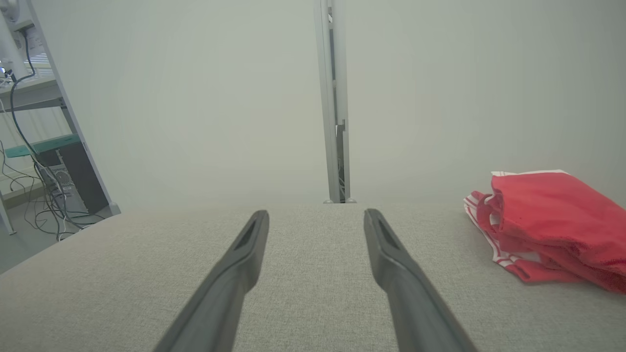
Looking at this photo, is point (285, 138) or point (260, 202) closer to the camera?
point (285, 138)

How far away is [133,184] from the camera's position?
953 millimetres

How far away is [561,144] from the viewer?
0.614m

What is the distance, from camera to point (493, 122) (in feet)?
2.070

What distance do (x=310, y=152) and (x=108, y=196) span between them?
2.913 ft

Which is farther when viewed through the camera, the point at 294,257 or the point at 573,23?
the point at 573,23

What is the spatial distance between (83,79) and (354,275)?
110.5 cm

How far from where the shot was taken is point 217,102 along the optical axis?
2.474 ft

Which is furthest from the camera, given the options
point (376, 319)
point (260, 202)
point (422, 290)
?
point (260, 202)

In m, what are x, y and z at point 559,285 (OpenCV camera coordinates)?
(0.264, 0.096, 0.246)

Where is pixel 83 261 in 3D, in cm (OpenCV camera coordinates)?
(-37.2, 10.6, 37.9)

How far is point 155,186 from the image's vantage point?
0.940m

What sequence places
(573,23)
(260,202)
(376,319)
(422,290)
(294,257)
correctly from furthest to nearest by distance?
(260,202)
(573,23)
(294,257)
(376,319)
(422,290)

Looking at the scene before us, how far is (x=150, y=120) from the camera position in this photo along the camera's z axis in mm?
821

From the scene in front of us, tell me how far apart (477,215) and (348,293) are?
0.801 ft

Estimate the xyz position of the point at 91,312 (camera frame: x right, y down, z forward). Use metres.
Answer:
(-0.261, 0.137, 0.275)

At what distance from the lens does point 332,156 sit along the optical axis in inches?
30.20

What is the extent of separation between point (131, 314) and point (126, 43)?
0.846m

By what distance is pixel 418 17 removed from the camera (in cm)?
57.2

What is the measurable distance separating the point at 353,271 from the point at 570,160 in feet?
2.464

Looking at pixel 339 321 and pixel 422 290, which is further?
pixel 339 321

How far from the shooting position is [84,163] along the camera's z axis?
4.496 feet

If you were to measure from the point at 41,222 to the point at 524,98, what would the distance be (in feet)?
7.397
